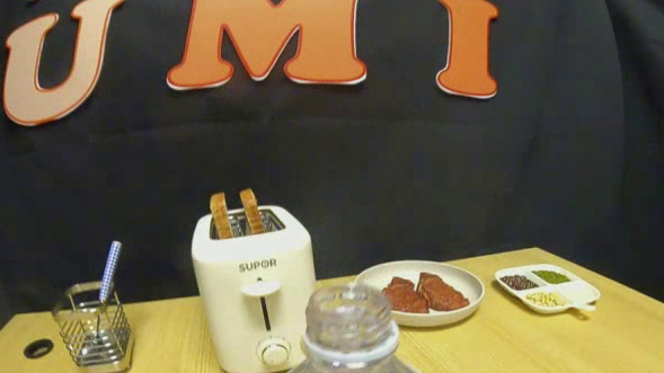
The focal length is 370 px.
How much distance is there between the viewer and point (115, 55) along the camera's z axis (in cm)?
51.9

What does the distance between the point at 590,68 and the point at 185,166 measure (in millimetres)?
1013

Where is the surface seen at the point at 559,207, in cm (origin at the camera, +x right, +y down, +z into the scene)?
(57.0, 3.4, 81.0)

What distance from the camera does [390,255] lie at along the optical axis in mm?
684

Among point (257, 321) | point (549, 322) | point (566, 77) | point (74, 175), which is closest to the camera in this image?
point (257, 321)

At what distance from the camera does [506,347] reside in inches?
14.64

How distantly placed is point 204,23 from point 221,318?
53.7cm

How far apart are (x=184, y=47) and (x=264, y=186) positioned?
1.028 feet

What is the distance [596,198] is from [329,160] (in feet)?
2.51

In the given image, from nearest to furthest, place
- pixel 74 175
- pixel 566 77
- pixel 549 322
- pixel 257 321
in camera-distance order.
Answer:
pixel 257 321
pixel 549 322
pixel 74 175
pixel 566 77

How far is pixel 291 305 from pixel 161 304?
289mm

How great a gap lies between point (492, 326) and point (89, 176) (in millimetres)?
678

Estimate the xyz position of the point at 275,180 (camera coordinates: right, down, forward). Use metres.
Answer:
(-0.093, -0.013, 0.611)

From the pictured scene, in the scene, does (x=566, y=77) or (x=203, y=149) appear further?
(x=566, y=77)

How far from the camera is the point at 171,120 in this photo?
0.56 meters

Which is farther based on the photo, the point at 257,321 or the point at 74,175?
the point at 74,175

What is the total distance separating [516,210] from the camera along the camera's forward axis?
0.77 metres

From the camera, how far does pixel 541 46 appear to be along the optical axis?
2.435 ft

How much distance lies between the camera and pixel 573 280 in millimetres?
534

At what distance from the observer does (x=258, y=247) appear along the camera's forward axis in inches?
12.41

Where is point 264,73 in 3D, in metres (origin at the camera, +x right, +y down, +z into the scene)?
(-0.113, -0.219, 0.586)

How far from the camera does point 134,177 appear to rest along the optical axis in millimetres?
551

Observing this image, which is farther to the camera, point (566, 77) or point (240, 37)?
point (566, 77)
